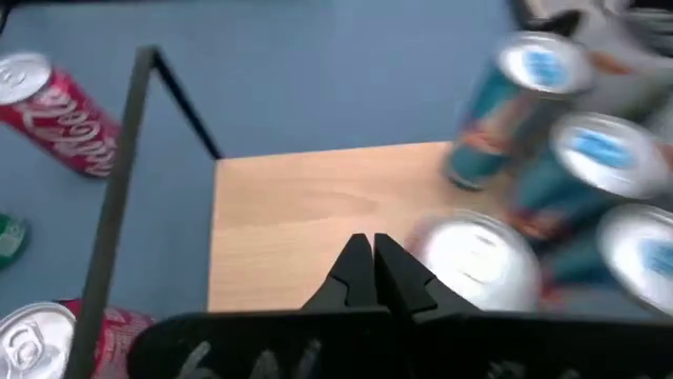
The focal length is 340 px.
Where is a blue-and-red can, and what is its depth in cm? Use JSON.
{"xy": [541, 73], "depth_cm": 20.7}
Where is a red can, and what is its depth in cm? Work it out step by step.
Pixel: (49, 111)
Opposite edges: (36, 142), (76, 83)
Size in the image = sqrt((76 - 36)^2 + (142 - 83)^2) = 71 px
Real size: about 6.2 cm
Distance from the camera = focal length * real size / size in the image = 340 * 6.2 / 71 = 29.7 cm
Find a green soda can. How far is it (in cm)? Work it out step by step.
Pixel: (13, 225)
Opposite edges: (14, 218), (14, 260)
Size in the image = 260 - 218 = 42 px
Real size: about 4.1 cm
Distance from the camera = focal length * real size / size in the image = 340 * 4.1 / 42 = 33.2 cm
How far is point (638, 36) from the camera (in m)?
0.197
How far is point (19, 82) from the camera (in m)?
0.272
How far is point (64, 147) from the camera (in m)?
0.312
